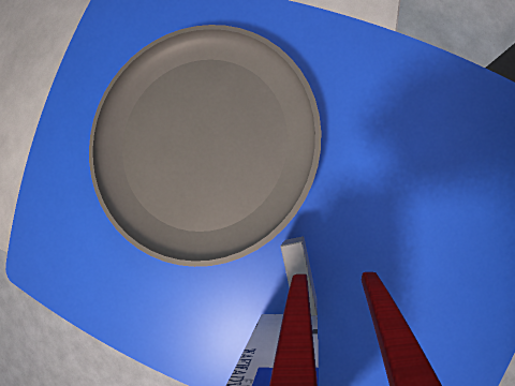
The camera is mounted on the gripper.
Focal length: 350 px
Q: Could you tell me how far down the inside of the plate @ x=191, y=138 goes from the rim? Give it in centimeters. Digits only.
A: 1.7
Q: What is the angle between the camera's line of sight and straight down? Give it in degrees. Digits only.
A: 9
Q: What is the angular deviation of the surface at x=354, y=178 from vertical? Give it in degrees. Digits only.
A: 90
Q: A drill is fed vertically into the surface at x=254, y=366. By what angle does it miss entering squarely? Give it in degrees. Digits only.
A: 90
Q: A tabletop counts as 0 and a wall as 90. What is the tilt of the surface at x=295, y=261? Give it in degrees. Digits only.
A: 0
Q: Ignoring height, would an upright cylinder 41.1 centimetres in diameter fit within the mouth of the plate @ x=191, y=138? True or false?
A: false
